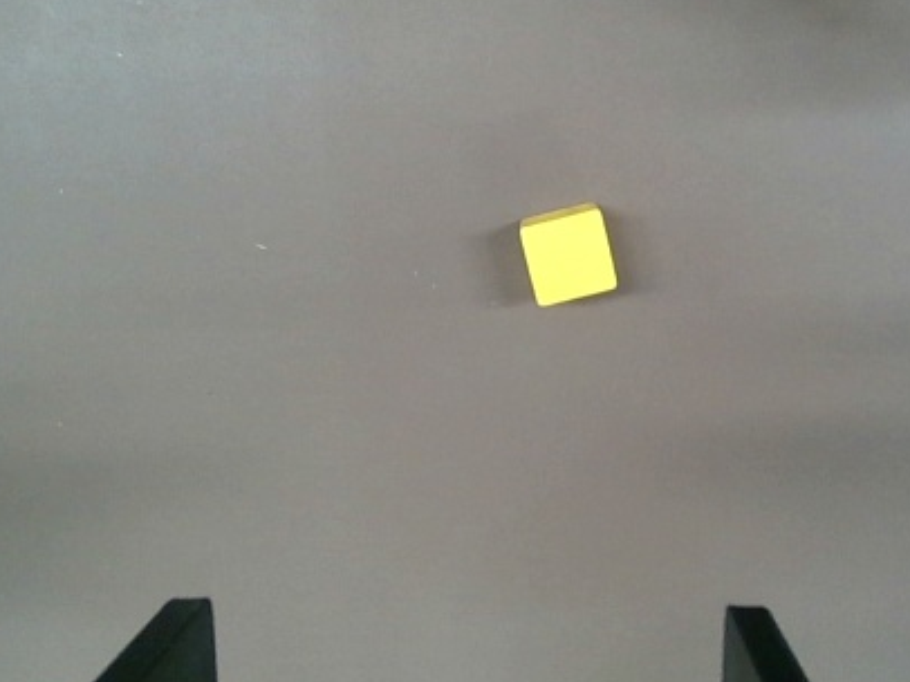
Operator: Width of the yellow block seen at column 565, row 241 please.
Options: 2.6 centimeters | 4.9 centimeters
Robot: 4.9 centimeters
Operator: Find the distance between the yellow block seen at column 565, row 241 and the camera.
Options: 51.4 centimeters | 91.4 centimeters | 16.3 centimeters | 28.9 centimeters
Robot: 51.4 centimeters
